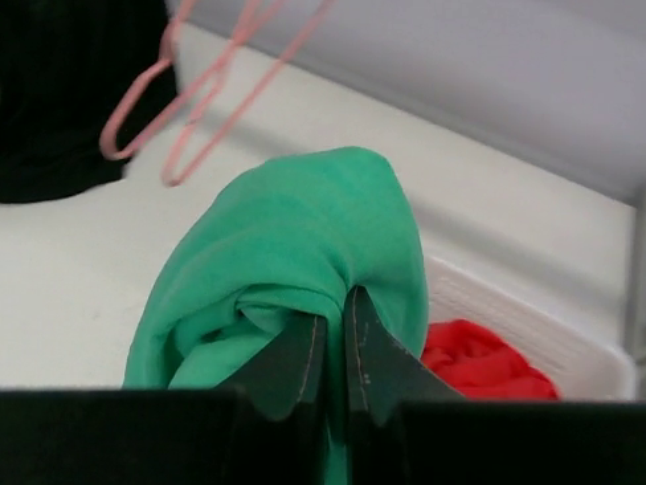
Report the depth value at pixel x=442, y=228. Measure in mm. 704
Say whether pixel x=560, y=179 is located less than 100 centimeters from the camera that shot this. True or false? True.
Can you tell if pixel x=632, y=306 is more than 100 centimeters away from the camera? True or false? False.
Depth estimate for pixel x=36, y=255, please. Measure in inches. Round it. 24
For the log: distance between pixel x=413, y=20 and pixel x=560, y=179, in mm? 328
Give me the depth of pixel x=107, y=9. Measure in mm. 543
